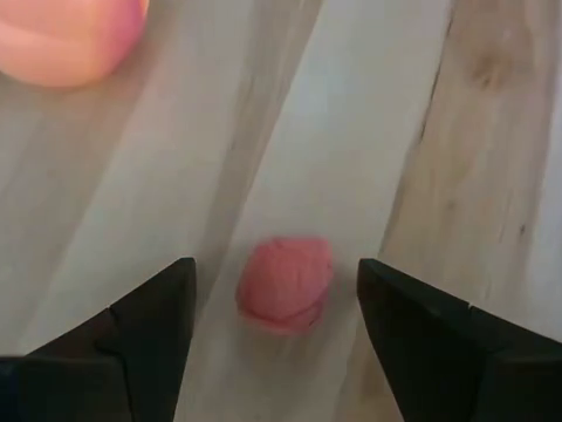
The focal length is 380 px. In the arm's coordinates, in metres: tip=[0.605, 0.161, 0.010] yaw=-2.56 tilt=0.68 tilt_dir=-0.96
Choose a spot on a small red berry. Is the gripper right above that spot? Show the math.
Small red berry: pixel (285, 281)
Going straight down, the gripper lands at: (288, 274)
Offset right in the image ~ -0.002 m
Offset up in the image ~ -0.003 m
Image right, in the arm's axes = (cos(yaw), sin(yaw)) = (cos(-2.56), sin(-2.56)) = (-0.836, -0.549)
Image up, in the arm's axes = (-sin(yaw), cos(yaw)) = (0.549, -0.836)
Move = offset right * image right + offset up * image up = -0.002 * (-0.836, -0.549) + (-0.003) * (0.549, -0.836) = (0.000, 0.004) m
New position = tip + move = (0.605, 0.161) + (0.000, 0.004) = (0.605, 0.165) m
Length of the move = sqrt(0.000**2 + 0.004**2) = 0.004 m
Lined up (within 0.02 m)? 0.004 < 0.02, so yes
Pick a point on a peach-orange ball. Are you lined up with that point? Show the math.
Peach-orange ball: pixel (55, 39)
Going straight down, the gripper lands at: (288, 274)
Offset right in the image ~ -0.064 m
Offset up in the image ~ 0.060 m
Image right, in the arm's axes = (cos(yaw), sin(yaw)) = (cos(-2.56), sin(-2.56)) = (-0.836, -0.549)
Image up, in the arm's axes = (-sin(yaw), cos(yaw)) = (0.549, -0.836)
Move = offset right * image right + offset up * image up = -0.064 * (-0.836, -0.549) + 0.060 * (0.549, -0.836) = (0.086, -0.015) m
New position = tip + move = (0.605, 0.161) + (0.086, -0.015) = (0.691, 0.146) m
Length of the move = sqrt(0.086**2 + (-0.015)**2) = 0.087 m
Lined up (within 0.02 m)? 0.087 >= 0.02, so no
